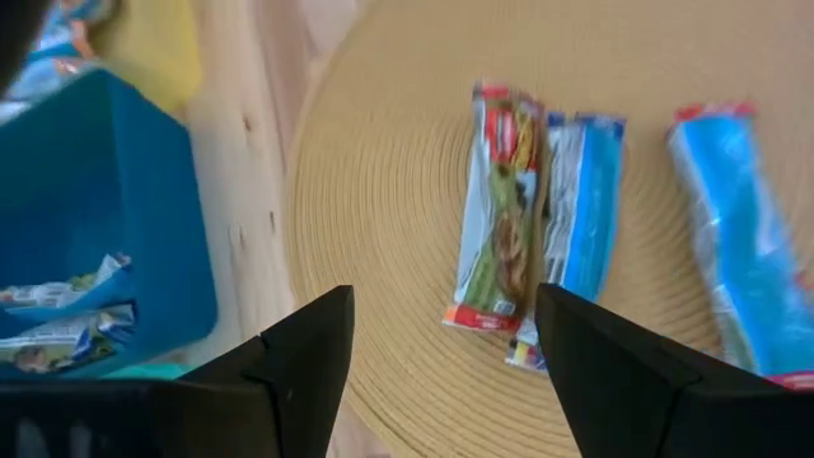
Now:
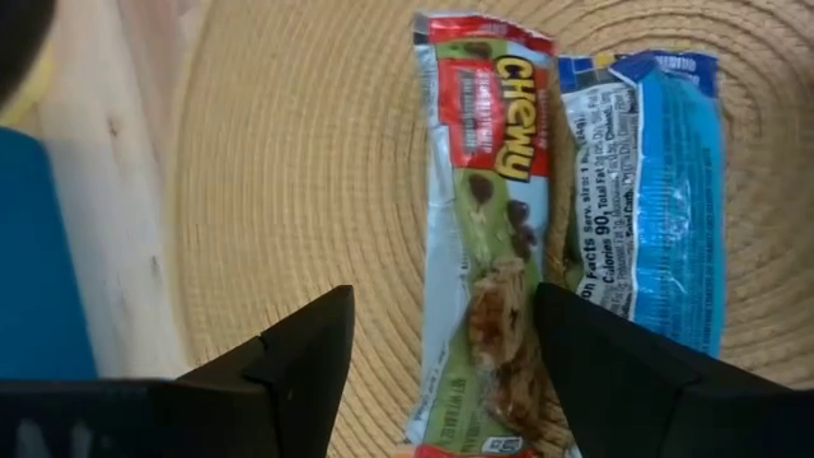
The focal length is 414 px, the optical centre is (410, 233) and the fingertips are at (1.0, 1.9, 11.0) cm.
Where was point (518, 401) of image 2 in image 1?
[514, 283]
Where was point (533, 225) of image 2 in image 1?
[528, 195]
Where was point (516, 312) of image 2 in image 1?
[517, 235]
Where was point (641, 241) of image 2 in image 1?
[578, 201]
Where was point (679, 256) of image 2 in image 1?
[594, 216]
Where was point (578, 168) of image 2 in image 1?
[552, 167]
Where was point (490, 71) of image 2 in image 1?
[512, 116]
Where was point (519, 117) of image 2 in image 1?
[524, 140]
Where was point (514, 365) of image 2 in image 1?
[514, 262]
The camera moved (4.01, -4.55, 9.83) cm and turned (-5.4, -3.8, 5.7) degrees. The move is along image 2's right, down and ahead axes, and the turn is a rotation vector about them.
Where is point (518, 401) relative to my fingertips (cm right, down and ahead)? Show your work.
Match in image 1: (514, 283)
Lens distortion: small
Without the rotation = (514, 283) rotated by (5.4, 3.8, -5.7) degrees = (546, 232)
Disparity in y = 232 - 401 = -169 px
Pixels from centre = 232 - 233 = -1 px
Depth = (focal length · move down - pixels from centre · move ahead) / disparity = (414 · (-4.55) - (-1) · 9.83) / (-169) = (-1883.7 - (-9.83)) / (-169) = -1873.87 / (-169) = 11.1 cm
Right of the camera = (x - centre x) · depth / focal length = (518 - 410) · 11.1 / 414 = 2.9 cm
Down from the camera = (y - centre y) · depth / focal length = (401 - 233) · 11.1 / 414 = 4.5 cm
From the fingertips = (right, down, depth) - fingertips = (2.9, 4.5, 11.1) - (1.0, 1.9, 11.0) = (1.9, 2.6, 0.1) cm
If I closed now, would that point be between the fingertips? no
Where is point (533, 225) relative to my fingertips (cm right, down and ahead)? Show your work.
Match in image 1: (528, 195)
Lens distortion: small
Without the rotation = (528, 195) rotated by (5.4, 3.8, -5.7) degrees = (554, 141)
Disparity in y = 141 - 225 = -84 px
Pixels from centre = 141 - 233 = -92 px
Depth = (focal length · move down - pixels from centre · move ahead) / disparity = (414 · (-4.55) - (-92) · 9.83) / (-84) = (-1883.7 - (-904.36)) / (-84) = -979.34 / (-84) = 11.7 cm
Right of the camera = (x - centre x) · depth / focal length = (533 - 410) · 11.7 / 414 = 3.5 cm
Down from the camera = (y - centre y) · depth / focal length = (225 - 233) · 11.7 / 414 = -0.2 cm
From the fingertips = (right, down, depth) - fingertips = (3.5, -0.2, 11.7) - (1.0, 1.9, 11.0) = (2.5, -2.1, 0.7) cm
If I closed now, would that point be between the fingertips? maybe
